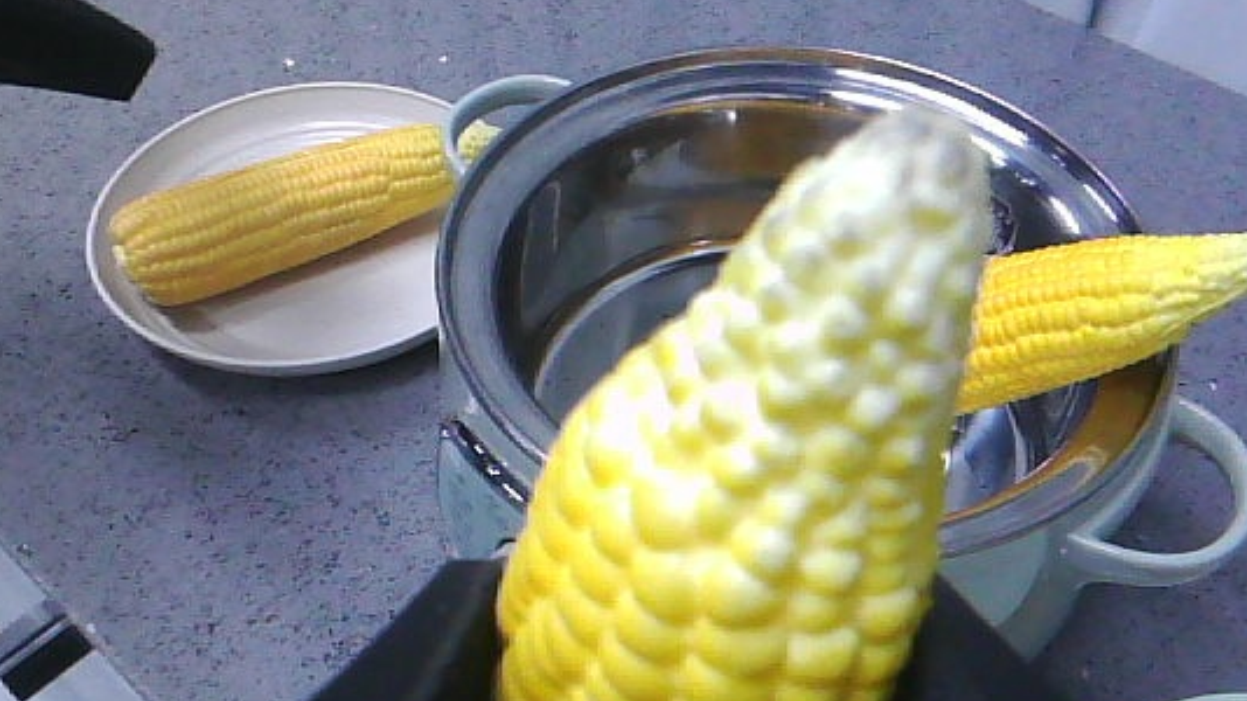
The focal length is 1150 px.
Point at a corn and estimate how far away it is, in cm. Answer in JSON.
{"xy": [722, 564], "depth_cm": 9.5}
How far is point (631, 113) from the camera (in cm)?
44.2
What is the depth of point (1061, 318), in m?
0.346
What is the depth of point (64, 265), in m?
0.548
